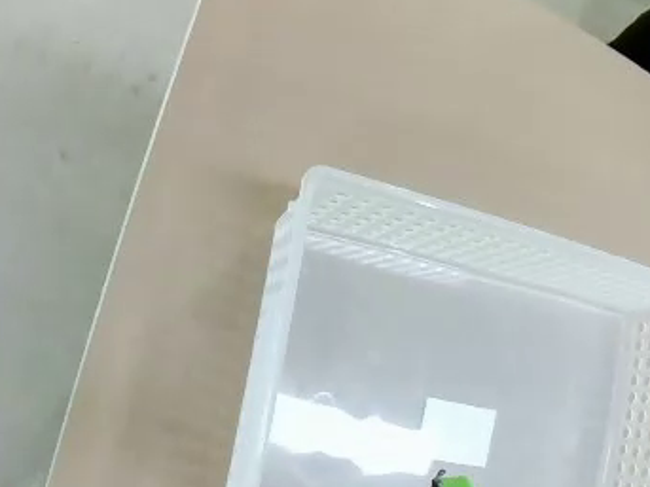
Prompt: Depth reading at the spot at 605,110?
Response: 567 millimetres

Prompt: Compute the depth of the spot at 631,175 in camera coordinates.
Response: 570 millimetres

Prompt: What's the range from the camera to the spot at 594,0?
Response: 1846 millimetres

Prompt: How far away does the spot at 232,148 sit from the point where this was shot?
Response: 402 millimetres

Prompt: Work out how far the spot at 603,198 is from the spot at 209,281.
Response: 347 millimetres

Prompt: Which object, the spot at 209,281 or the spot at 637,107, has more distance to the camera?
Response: the spot at 637,107

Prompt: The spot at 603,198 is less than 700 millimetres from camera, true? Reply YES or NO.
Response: YES

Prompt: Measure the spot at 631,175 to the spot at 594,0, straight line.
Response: 1527 millimetres

